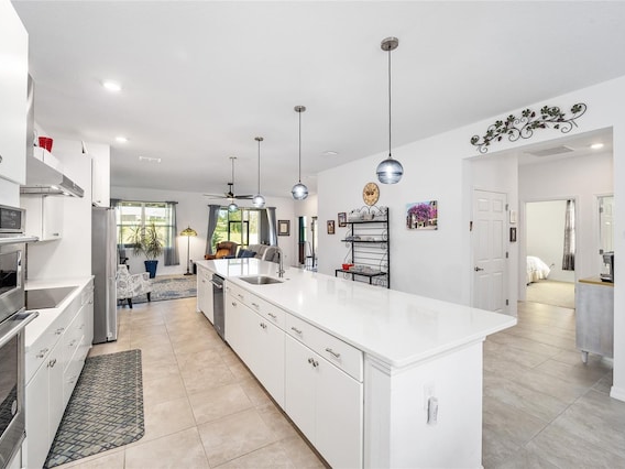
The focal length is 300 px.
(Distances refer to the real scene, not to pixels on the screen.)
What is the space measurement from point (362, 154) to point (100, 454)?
488cm

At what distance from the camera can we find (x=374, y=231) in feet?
17.3

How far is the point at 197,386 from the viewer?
8.69ft

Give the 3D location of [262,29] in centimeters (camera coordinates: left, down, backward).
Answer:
(33, -134, -194)

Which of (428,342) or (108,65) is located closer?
(428,342)

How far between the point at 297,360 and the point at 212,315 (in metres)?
2.45

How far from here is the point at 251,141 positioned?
4329 millimetres

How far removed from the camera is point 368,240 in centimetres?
510

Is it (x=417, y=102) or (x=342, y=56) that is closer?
(x=342, y=56)

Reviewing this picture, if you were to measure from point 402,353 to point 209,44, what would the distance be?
2299 mm

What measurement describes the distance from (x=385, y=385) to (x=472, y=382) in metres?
0.64

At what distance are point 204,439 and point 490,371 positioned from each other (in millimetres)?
2637

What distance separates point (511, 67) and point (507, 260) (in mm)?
3363

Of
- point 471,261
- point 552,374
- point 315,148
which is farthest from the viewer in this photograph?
point 315,148

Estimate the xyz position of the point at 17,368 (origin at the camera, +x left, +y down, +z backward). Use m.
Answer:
(1.28, 0.58, -1.28)

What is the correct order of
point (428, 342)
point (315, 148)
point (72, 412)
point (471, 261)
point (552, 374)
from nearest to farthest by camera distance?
point (428, 342) → point (72, 412) → point (552, 374) → point (471, 261) → point (315, 148)

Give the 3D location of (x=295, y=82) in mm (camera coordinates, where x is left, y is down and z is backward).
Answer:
(151, -1351, -2637)

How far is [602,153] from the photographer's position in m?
5.14

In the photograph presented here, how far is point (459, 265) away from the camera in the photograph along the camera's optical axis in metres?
3.92

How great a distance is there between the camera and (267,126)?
3726mm

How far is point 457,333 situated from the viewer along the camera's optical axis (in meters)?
1.51

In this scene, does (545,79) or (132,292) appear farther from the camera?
(132,292)

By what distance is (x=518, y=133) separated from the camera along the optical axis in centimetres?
328
